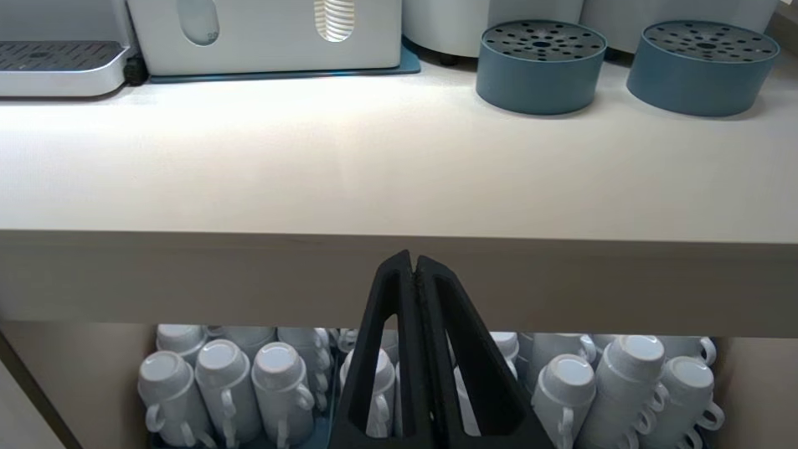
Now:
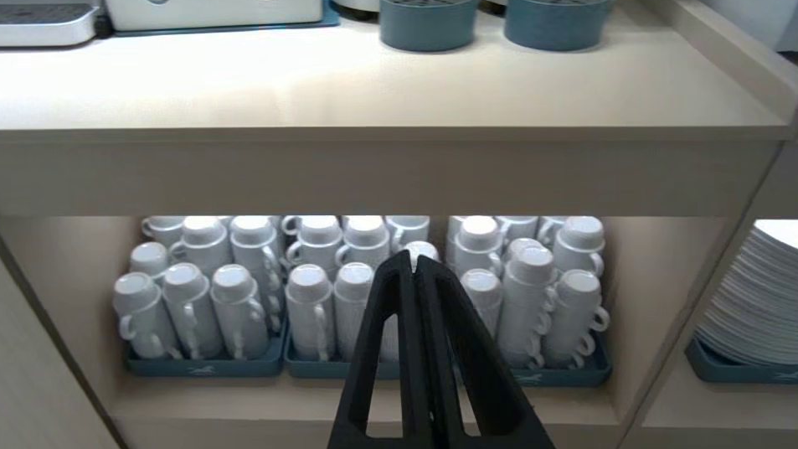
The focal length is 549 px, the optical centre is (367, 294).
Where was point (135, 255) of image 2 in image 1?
[162, 329]
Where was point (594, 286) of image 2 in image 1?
[708, 380]
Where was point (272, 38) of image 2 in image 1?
[341, 88]
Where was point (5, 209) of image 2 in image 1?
[13, 314]
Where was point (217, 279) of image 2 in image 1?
[260, 362]
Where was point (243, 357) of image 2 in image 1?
[286, 445]
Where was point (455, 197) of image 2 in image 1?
[598, 316]
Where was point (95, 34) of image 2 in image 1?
[124, 81]
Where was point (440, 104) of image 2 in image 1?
[585, 199]
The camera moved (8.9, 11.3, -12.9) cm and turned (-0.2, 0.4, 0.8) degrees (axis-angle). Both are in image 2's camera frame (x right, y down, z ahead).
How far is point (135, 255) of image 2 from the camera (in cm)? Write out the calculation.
Same point in image 1: (162, 329)
Lens distortion: small
With the camera's turn undone = (162, 329) rotated by (0.2, -0.4, -0.8) degrees = (158, 330)
Parallax in y = 330 - 255 = 75 px
Pixels from centre = 330 - 294 = 36 px
Depth = (focal length × move down - pixels from centre × move ahead) / parallax = (549 × 11.3 - 36 × (-12.9)) / 75 = (6203.7 - (-464.4)) / 75 = 6668.1 / 75 = 88.9 cm
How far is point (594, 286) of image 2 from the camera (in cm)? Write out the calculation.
Same point in image 1: (708, 380)
Lens distortion: small
With the camera's turn undone = (708, 380) rotated by (0.2, -0.4, -0.8) degrees = (704, 373)
Parallax in x = 704 - 594 = 110 px
Pixels from centre = 704 - 367 = 337 px
Depth = (focal length × move right - pixels from centre × move ahead) / parallax = (549 × 8.9 - 337 × (-12.9)) / 110 = (4886.1 - (-4347.3)) / 110 = 9233.4 / 110 = 83.9 cm
